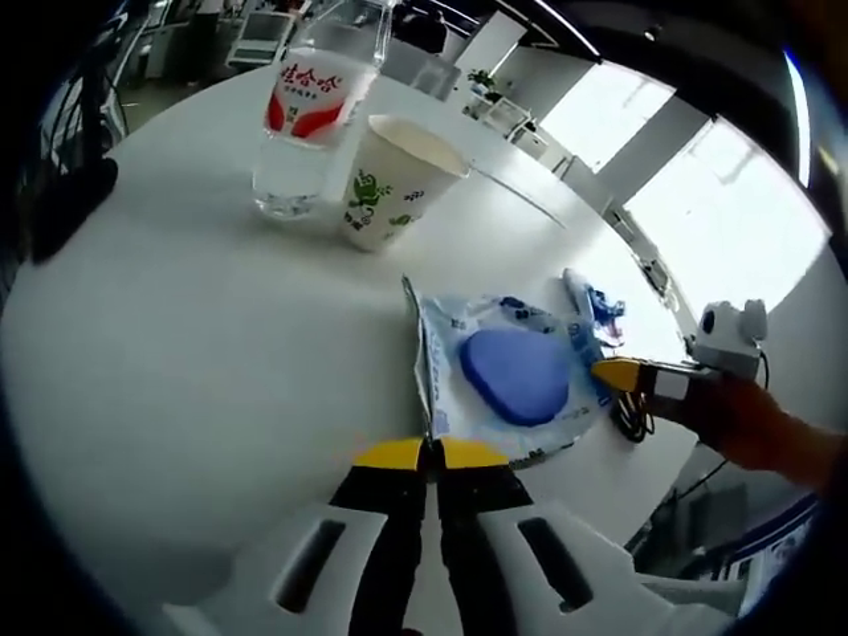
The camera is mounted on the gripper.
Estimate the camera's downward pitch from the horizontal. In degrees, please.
roughly 46°

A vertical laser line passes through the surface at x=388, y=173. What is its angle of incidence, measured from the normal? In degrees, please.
roughly 86°

